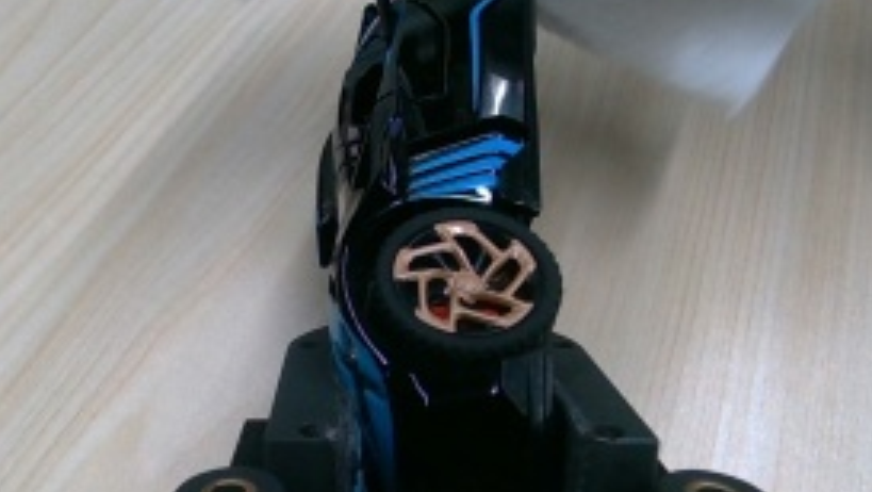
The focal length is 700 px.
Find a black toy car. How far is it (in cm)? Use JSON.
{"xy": [445, 276], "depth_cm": 7.7}
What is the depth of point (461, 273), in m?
0.077
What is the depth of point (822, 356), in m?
0.146
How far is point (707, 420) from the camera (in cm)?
13.9
